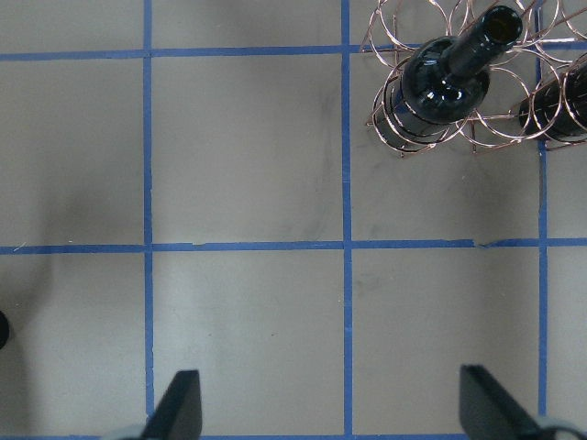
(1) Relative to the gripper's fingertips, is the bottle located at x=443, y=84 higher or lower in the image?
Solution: The bottle located at x=443, y=84 is higher in the image.
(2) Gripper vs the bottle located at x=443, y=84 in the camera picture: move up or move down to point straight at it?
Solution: To point right at the bottle located at x=443, y=84, the image-frame shift for the gripper is up.
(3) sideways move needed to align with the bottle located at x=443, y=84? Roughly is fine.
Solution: The sideways correction needed to align the end effector with the bottle located at x=443, y=84 is 105 millimetres right.
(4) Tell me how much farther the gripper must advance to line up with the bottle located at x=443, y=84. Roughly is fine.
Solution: The fingertips would come level with the bottle located at x=443, y=84 after a forward move of 192 millimetres.
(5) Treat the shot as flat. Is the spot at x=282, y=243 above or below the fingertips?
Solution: In the shot, the spot at x=282, y=243 is above the fingertips.
